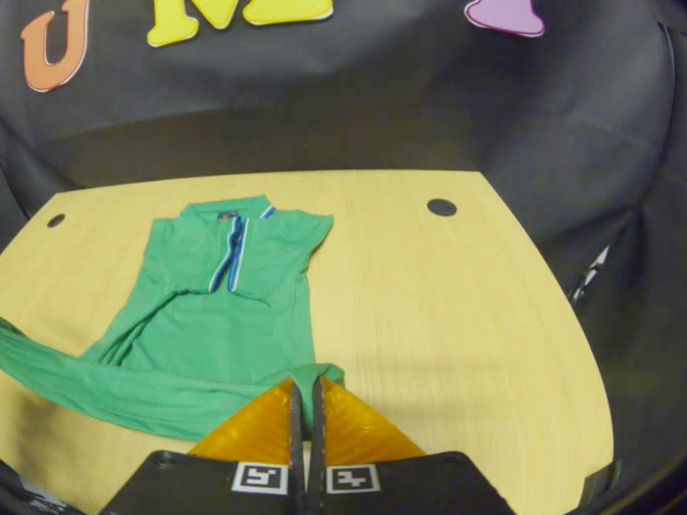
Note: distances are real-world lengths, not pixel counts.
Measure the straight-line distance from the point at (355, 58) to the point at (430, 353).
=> 499 mm
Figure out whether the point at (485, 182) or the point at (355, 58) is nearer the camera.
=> the point at (355, 58)
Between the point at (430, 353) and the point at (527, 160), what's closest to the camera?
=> the point at (430, 353)
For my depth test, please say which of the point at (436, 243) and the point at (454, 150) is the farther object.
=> the point at (454, 150)
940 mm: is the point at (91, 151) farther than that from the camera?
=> nope
